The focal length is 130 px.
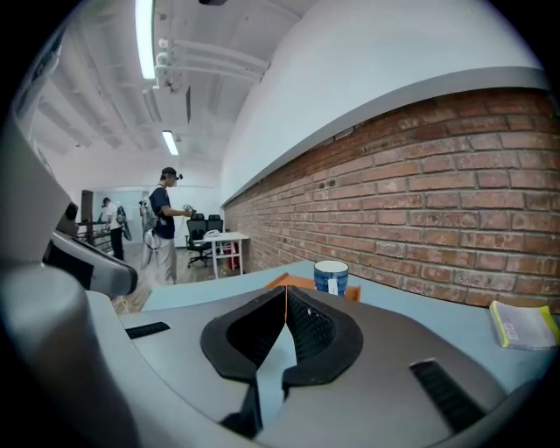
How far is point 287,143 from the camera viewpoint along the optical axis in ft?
2.353

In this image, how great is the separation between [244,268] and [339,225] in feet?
6.353

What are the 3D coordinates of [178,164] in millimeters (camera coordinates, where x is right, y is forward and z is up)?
(-3419, 3344, 1859)

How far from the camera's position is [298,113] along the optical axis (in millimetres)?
609

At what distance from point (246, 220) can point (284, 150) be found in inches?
53.87

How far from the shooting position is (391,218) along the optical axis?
1.338 ft

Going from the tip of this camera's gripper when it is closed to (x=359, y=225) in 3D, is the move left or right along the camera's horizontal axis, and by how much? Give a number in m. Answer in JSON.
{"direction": "right", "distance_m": 0.318}

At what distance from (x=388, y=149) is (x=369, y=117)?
0.147 metres

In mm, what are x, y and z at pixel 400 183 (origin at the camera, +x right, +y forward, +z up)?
(404, 372, 141)

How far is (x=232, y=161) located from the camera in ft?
7.323

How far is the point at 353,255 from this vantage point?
54.2 centimetres

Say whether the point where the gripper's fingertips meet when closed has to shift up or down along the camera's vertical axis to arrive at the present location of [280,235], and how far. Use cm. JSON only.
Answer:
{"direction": "down", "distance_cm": 5.2}

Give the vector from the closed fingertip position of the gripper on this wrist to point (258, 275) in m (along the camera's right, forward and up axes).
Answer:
(-0.122, 0.481, -0.191)

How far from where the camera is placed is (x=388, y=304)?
12.16 inches

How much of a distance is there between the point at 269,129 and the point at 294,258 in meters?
1.011

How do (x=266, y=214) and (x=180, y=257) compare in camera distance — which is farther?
(x=180, y=257)

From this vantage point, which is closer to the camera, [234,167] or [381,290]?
[381,290]

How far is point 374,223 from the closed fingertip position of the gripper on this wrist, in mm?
508

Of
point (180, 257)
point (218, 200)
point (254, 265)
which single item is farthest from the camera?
point (218, 200)

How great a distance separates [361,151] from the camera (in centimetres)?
48.4

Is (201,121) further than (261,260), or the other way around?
(201,121)

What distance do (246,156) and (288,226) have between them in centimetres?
106.6

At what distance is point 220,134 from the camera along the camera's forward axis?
8.726 feet

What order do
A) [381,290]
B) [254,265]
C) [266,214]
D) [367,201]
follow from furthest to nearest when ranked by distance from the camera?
[254,265] → [266,214] → [367,201] → [381,290]

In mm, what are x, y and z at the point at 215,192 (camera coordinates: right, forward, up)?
(-2212, 3819, 949)

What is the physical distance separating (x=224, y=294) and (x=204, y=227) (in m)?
2.864

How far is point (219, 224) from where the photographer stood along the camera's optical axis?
3262 mm
